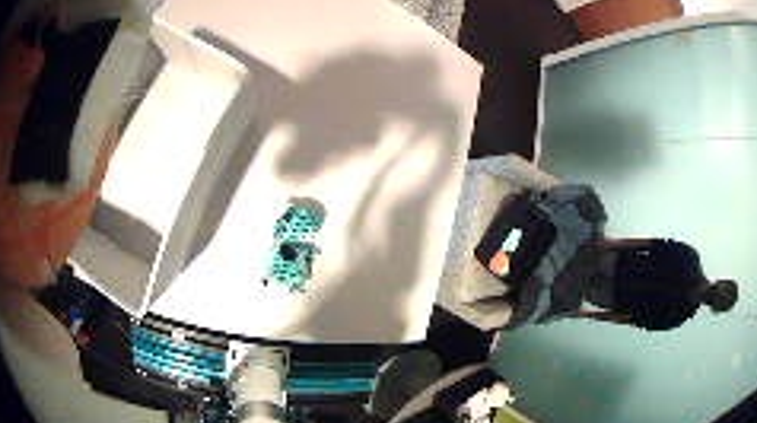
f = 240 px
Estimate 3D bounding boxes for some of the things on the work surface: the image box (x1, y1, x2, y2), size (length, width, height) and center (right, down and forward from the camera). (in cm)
- teal green object: [267, 200, 324, 293]; [14.6, 8.0, 9.1]; [-13.8, 5.5, 39.5] cm

